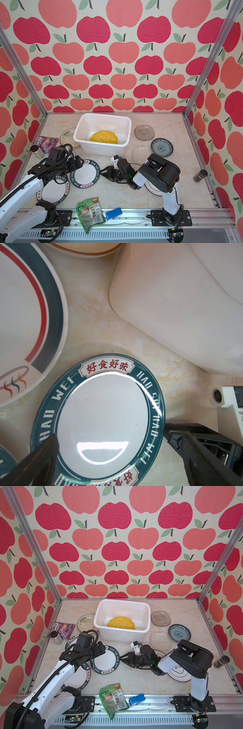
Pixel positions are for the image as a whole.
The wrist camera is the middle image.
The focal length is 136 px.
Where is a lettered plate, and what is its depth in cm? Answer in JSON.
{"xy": [97, 420], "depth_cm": 18.4}
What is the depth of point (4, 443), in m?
0.140
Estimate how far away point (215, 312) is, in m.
0.124
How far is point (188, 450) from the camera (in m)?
0.087
